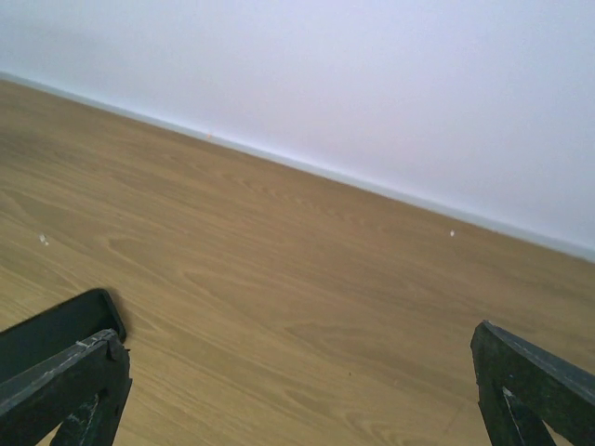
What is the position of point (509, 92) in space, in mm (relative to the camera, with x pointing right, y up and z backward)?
(233, 146, -398)

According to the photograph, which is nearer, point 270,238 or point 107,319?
point 107,319

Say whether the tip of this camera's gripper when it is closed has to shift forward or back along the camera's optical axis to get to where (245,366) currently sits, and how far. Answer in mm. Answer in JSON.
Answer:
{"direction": "forward", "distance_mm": 253}

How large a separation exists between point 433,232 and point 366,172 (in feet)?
0.454

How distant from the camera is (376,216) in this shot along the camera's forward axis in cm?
48.8

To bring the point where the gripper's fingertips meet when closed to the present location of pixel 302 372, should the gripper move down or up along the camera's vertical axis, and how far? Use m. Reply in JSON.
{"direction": "down", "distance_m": 0.109}

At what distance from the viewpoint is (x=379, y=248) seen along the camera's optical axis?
17.81 inches

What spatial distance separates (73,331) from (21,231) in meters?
0.180

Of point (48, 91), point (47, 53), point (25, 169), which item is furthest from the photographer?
point (48, 91)

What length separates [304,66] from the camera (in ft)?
1.546

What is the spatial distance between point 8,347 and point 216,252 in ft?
0.714

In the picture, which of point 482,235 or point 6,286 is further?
point 482,235

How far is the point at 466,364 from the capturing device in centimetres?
35.8

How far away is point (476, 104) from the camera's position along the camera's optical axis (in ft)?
1.378

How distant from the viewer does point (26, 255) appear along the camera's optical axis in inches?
16.67

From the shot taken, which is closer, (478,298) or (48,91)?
(478,298)

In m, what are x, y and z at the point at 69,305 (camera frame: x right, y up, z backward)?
(-0.239, -0.084, -0.375)

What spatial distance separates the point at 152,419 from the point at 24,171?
16.53 inches

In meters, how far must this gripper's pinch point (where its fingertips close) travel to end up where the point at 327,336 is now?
0.290

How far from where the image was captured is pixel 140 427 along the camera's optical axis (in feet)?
1.017

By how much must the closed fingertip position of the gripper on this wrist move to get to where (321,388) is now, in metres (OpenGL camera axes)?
(0.020, -0.120, -0.242)

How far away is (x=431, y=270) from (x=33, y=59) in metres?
0.786

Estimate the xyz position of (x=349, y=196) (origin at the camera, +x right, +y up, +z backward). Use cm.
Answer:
(7.0, 3.9, -51.2)

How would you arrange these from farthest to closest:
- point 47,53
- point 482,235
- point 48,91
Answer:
point 48,91
point 47,53
point 482,235

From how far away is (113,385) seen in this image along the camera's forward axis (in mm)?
88

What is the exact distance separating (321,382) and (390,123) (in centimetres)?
33.0

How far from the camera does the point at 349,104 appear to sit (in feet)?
1.590
